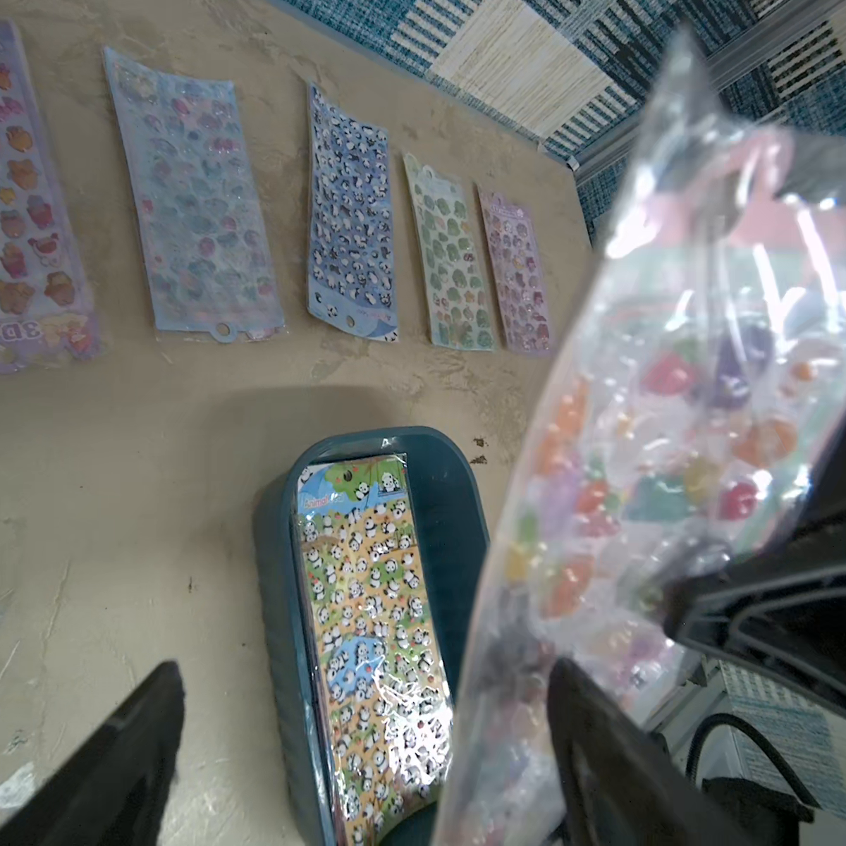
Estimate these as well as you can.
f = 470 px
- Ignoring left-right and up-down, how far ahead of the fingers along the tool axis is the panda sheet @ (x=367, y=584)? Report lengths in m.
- Estimated 0.182 m.
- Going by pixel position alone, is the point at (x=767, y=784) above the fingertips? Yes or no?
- No.
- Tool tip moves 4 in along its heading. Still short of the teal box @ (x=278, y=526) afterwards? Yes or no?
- yes
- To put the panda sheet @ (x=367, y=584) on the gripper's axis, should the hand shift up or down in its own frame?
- Shift down.
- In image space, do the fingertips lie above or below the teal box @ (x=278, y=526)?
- In the frame, the fingertips are below the teal box @ (x=278, y=526).
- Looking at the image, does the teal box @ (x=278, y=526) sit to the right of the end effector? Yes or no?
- no
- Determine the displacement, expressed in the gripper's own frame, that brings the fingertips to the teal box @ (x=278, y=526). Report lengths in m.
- It's 0.052 m left, 0.092 m down and 0.154 m forward.
